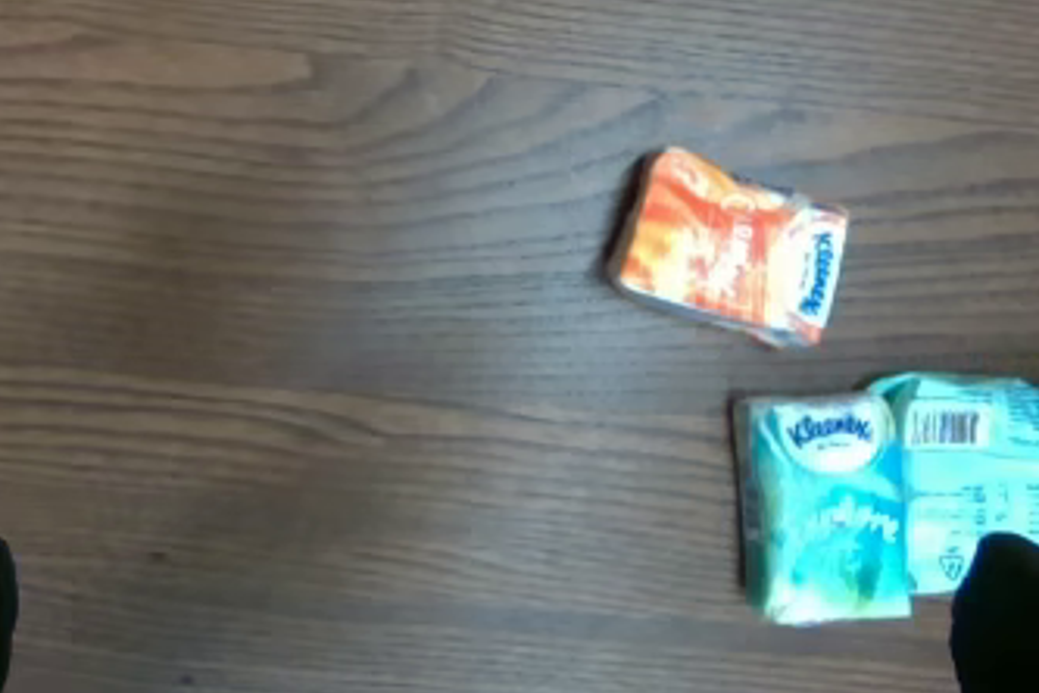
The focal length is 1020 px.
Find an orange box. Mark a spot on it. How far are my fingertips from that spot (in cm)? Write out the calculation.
Where the fingertips would meet: pixel (466, 578), depth ≈ 9.5 cm
Orange box: pixel (731, 251), depth ≈ 34.9 cm
Forward = object depth − fingertip depth = 34.9 − 9.5 = 25.4 cm
Right of the fingertips ≈ 8.9 cm
Down from the fingertips ≈ -2.3 cm
Total distance = √(forward² + right² + down²) = √(25.4² + 8.9² + (-2.3)²) = 27.0 cm
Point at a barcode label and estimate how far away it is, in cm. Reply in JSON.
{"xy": [946, 429], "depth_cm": 35.5}
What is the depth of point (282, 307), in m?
0.368
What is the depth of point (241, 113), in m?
0.373
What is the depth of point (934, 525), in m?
0.353
